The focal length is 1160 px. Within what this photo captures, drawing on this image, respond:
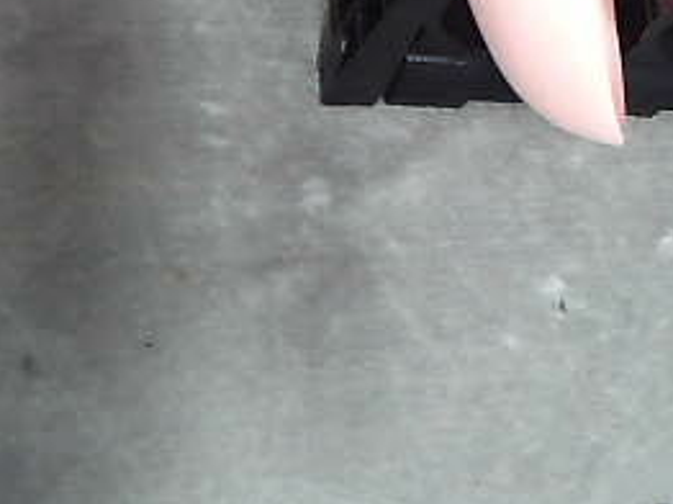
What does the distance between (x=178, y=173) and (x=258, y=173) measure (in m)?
0.02

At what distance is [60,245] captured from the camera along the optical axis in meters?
0.30

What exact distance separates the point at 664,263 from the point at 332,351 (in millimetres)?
109

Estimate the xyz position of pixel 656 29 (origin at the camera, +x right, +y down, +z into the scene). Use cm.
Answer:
(8.7, -6.1, 31.1)

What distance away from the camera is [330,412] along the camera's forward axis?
12.24 inches

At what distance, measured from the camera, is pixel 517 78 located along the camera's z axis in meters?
0.25

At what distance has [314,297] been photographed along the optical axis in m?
0.32

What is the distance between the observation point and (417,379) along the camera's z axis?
1.048ft

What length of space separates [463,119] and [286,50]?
0.181 ft

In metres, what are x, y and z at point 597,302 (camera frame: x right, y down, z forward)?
(0.077, 0.015, 0.340)

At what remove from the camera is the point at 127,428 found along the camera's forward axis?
29.6 cm

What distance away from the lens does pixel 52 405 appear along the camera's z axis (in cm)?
29.3

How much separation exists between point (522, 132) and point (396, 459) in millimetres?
106

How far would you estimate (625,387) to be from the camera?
33.6 centimetres

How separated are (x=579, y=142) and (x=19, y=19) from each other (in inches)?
6.37

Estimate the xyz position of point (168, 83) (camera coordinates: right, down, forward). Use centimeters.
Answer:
(-4.5, -4.5, 32.1)

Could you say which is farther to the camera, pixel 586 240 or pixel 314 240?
pixel 586 240

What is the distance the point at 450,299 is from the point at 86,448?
105mm

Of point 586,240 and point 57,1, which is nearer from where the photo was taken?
point 57,1

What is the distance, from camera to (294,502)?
303mm
